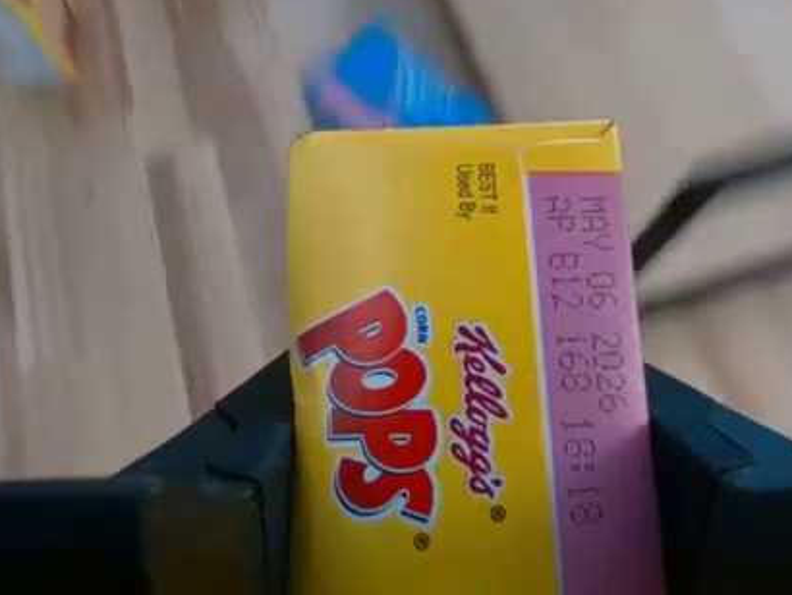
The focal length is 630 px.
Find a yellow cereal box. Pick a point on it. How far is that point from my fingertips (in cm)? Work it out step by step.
Where the fingertips would meet: at (453, 353), depth ≈ 10.9 cm
Yellow cereal box: at (474, 466), depth ≈ 6.4 cm
Ahead = object depth − fingertip depth = 6.4 − 10.9 = -4.5 cm
Right of the fingertips ≈ -0.2 cm
Down from the fingertips ≈ 0.4 cm
Distance = √(ahead² + right² + down²) = √((-4.5)² + (-0.2)² + 0.4²) = 4.5 cm
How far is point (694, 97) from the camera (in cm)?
33.4
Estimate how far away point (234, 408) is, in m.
0.075
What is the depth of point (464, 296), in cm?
6.8
